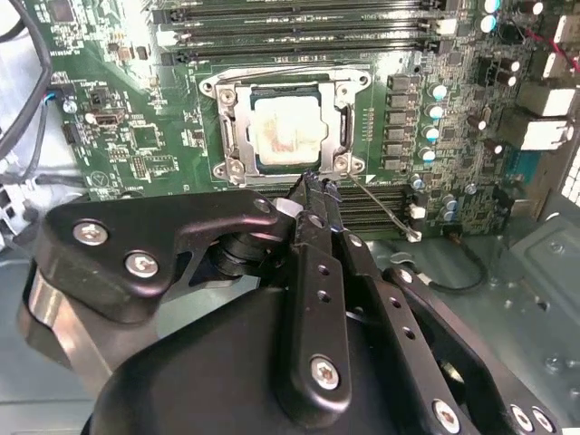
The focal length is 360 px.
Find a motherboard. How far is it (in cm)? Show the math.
Pixel: (436, 101)
Edge pixels: (62, 118), (571, 118)
Apparent size = 571 - 62 = 509 px
Real size ≈ 30.3 cm
Depth = focal length · real size / apparent size = 360 · 30.3 / 509 = 21.4 cm
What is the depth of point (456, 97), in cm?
22.1
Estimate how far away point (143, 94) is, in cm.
21.9
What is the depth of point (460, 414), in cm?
6.7
